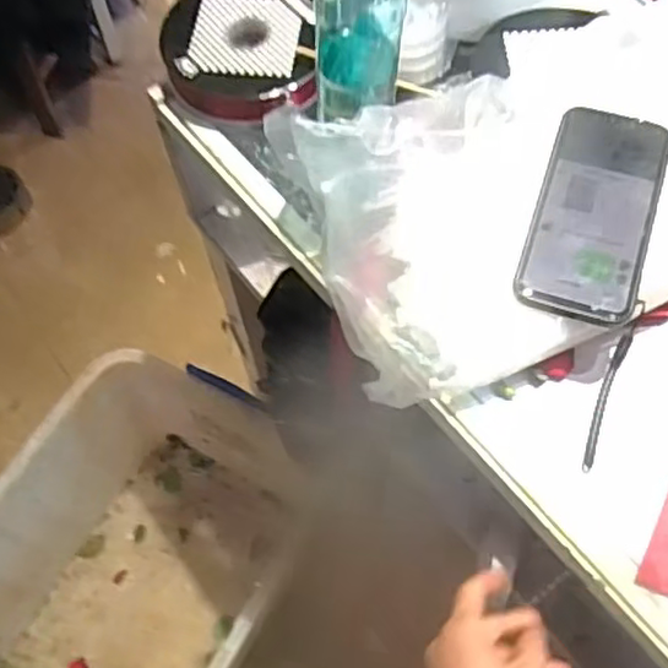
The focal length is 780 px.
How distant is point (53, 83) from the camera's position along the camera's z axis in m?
1.74

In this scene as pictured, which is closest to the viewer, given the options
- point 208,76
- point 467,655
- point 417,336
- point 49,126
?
point 467,655

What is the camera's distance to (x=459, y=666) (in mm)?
465

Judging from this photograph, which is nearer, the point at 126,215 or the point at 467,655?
the point at 467,655

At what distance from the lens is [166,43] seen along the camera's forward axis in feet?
2.15

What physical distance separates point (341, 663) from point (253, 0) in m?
0.94

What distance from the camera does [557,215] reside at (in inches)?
20.52

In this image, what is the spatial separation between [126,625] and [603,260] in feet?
3.31

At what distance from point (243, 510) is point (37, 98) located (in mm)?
1068

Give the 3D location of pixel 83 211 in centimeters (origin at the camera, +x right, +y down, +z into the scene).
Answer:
(-52.0, -25.5, 161.8)

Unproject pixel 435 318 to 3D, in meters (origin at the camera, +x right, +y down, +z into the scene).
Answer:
(0.070, -0.011, 0.537)

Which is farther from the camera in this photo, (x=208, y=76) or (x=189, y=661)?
(x=189, y=661)

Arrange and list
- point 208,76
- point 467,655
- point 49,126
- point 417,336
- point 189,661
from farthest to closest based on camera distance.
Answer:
point 49,126
point 189,661
point 208,76
point 417,336
point 467,655

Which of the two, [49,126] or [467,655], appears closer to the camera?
[467,655]

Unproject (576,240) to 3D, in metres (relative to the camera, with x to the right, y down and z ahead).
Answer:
(0.158, -0.061, 0.509)

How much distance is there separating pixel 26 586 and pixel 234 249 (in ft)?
2.25

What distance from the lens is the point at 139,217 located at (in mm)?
1605

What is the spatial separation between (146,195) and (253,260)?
0.91m

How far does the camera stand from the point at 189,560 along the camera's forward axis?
125.3cm

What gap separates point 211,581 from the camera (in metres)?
1.25

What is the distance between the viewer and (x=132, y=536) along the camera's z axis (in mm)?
1271

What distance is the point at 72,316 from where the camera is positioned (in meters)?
1.46

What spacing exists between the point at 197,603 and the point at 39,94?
117.5cm
